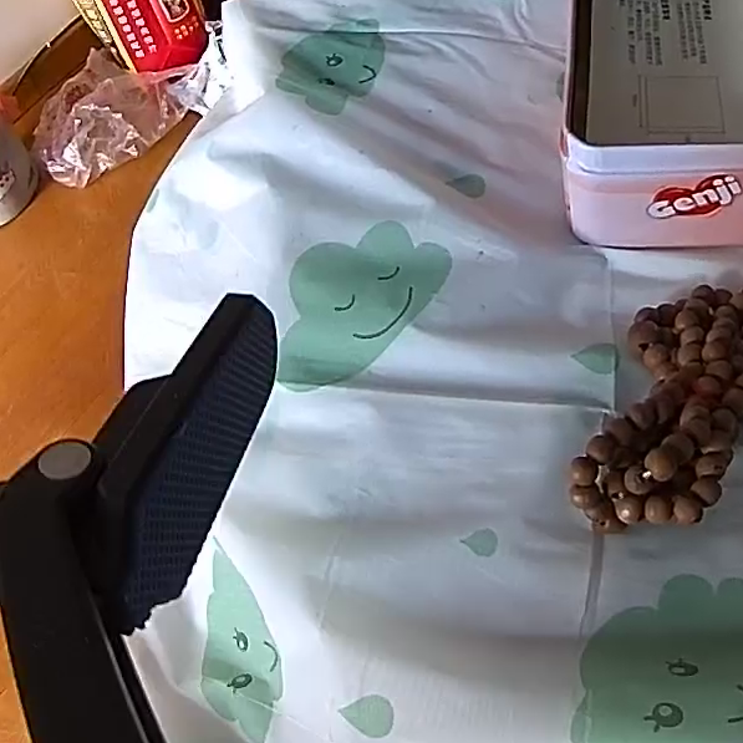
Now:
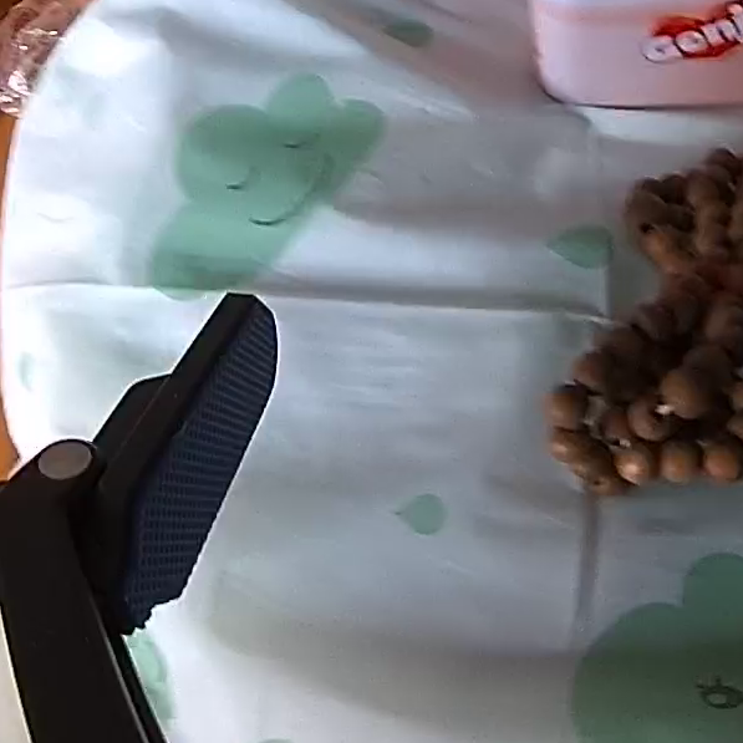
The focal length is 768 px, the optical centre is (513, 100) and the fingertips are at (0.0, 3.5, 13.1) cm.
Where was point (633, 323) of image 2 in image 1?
[627, 416]
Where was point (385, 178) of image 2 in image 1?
[452, 305]
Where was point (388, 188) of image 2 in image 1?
[455, 312]
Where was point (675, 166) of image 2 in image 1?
[669, 296]
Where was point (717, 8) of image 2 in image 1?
[703, 181]
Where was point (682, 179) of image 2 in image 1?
[673, 309]
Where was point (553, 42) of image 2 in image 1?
[579, 201]
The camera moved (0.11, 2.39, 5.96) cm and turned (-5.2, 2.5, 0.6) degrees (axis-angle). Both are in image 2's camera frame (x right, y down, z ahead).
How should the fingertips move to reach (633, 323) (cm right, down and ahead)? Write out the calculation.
Same point in image 1: (627, 416)
Lens distortion: too large to triangulate
Estimated depth ≈ 12.4 cm
Right of the camera = (x − centre x) × depth ÷ focal length = (633 − 513) × 12.4 ÷ 768 = 1.9 cm
Down from the camera = (y − centre y) × depth ÷ focal length = (323 − 100) × 12.4 ÷ 768 = 3.6 cm
Offset = (right, down, depth) − fingertips = (1.9, 3.6, 12.4) − (0.0, 3.5, 13.1) = (1.9, 0.1, -0.7) cm
Would closing now pinch that exact spot? maybe
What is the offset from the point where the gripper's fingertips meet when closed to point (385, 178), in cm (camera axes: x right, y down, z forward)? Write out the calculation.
Same point in image 1: (452, 305)
Lens distortion: too large to triangulate
Estimated depth ≈ 16.9 cm
Right of the camera = (x − centre x) × depth ÷ focal length = (385 − 513) × 16.9 ÷ 768 = -2.8 cm
Down from the camera = (y − centre y) × depth ÷ focal length = (178 − 100) × 16.9 ÷ 768 = 1.7 cm
Offset = (right, down, depth) − fingertips = (-2.8, 1.7, 16.9) − (0.0, 3.5, 13.1) = (-2.8, -1.8, 3.8) cm
Would closing now pinch that exact spot? no
